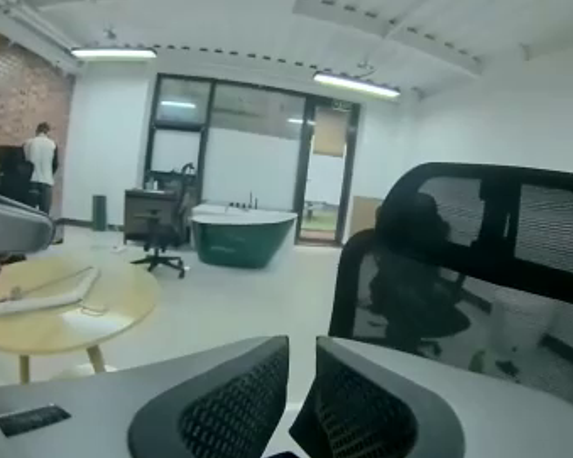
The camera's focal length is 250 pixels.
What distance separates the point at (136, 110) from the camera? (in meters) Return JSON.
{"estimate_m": 5.032}
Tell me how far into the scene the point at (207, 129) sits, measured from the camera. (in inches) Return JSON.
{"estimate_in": 222.8}
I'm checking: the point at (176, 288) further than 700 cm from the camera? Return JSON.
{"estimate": false}
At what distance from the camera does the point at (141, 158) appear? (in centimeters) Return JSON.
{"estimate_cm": 535.1}
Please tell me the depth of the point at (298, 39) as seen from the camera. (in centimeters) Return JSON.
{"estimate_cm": 390.2}
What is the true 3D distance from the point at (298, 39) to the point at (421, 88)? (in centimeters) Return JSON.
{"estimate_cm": 304.9}
